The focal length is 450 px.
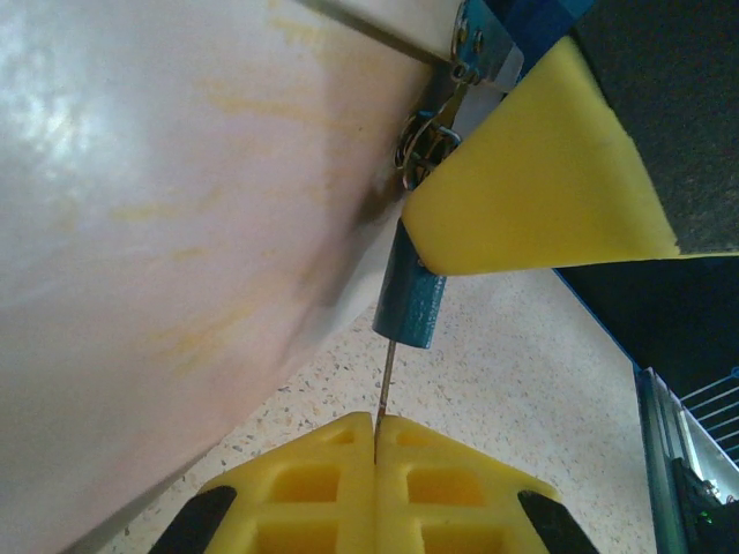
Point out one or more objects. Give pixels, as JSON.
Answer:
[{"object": "padlock", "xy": [412, 307]}, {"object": "key", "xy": [383, 387]}]

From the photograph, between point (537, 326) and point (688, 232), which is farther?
point (537, 326)

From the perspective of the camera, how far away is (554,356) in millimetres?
432

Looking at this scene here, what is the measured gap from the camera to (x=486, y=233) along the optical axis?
7.8 centimetres

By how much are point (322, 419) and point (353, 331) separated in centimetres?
6.3

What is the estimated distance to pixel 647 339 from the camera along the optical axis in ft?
2.15

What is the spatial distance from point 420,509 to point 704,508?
1.653 feet

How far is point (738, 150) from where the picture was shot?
63mm

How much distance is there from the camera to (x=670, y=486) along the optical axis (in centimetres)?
42.4

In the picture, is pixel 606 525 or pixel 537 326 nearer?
pixel 606 525

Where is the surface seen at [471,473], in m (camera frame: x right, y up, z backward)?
(0.016, -0.030, -0.069)

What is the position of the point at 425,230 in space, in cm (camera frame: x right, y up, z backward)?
(1.1, 0.9, -8.5)

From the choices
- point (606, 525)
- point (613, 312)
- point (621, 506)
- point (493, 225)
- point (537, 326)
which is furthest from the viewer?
point (613, 312)

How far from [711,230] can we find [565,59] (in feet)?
0.11

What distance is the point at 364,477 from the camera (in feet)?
0.22

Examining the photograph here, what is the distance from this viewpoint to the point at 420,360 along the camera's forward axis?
0.28 metres

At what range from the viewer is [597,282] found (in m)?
0.67

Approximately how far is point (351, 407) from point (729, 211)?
0.572 ft
